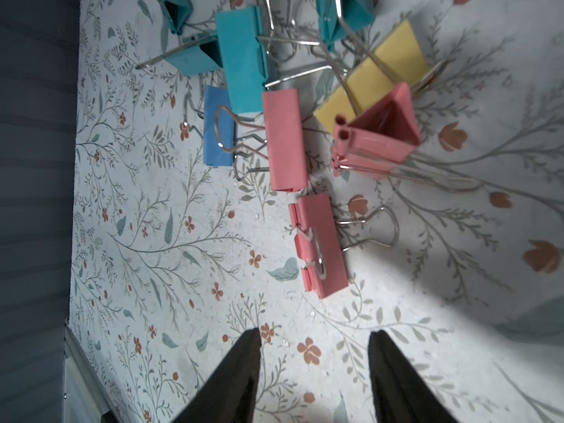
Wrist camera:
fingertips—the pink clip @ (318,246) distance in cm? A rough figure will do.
4
